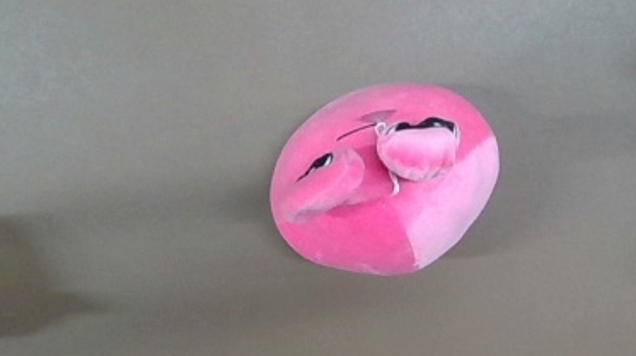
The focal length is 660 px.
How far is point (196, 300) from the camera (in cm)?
63.8
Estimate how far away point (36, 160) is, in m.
0.62
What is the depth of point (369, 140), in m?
0.45
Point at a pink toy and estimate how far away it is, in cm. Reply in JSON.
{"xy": [382, 178], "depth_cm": 44.6}
